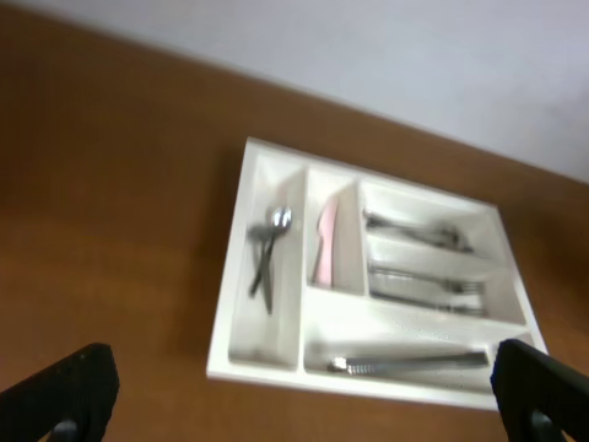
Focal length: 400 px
Q1. Which is farther out, the spot at pixel (582, 284) or the spot at pixel (282, 291)?
A1. spot at pixel (582, 284)

Q2. Nearer to camera: the spot at pixel (93, 177), or the spot at pixel (174, 308)?
A2. spot at pixel (174, 308)

Q3. Which is further off, the spot at pixel (395, 416) or the spot at pixel (88, 44)?
A3. spot at pixel (88, 44)

